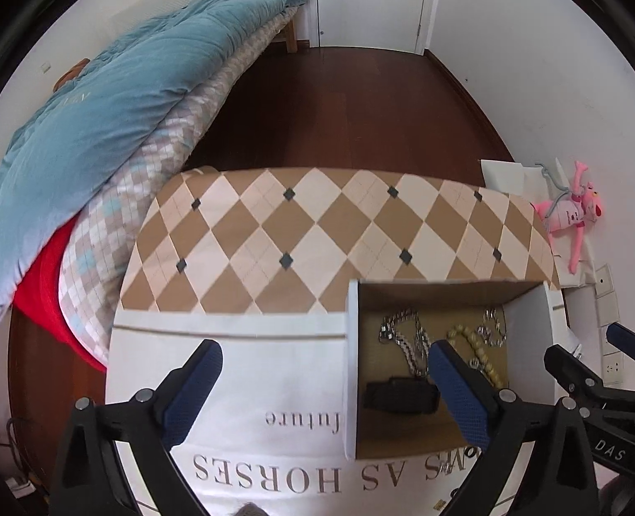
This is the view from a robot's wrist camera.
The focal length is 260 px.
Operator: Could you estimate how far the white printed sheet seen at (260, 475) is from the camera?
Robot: About 16.4 centimetres.
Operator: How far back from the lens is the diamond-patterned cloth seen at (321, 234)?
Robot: About 26.5 centimetres.
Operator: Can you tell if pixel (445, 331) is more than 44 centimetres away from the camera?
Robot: No.
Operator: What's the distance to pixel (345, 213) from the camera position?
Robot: About 27.5 centimetres.
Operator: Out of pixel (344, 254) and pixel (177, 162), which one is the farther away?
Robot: Pixel (177, 162).
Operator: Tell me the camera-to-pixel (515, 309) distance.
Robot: About 19.5 centimetres.
